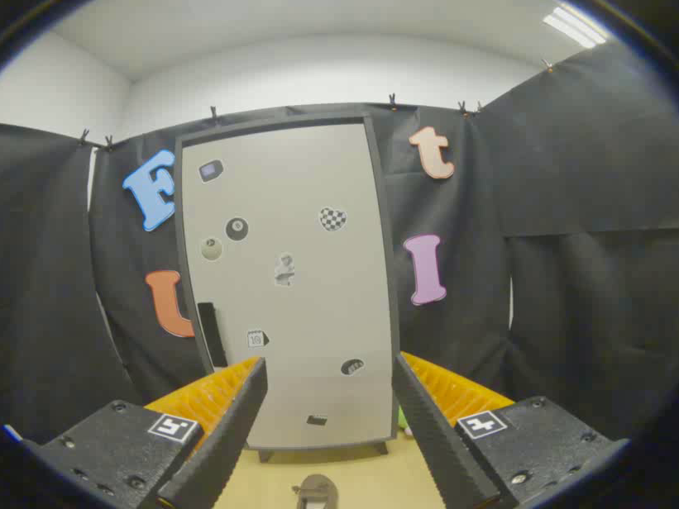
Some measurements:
* **camera-to-spot at pixel (234, 149) distance:** 0.437m.
* **the spot at pixel (253, 202) depth:** 0.440m.
* **nearer of the spot at pixel (222, 183) and the spot at pixel (482, 431):** The spot at pixel (482, 431).
* **the spot at pixel (212, 198) distance from viewpoint:** 0.435m.
* **the spot at pixel (235, 220) z-depth:** 0.438m.
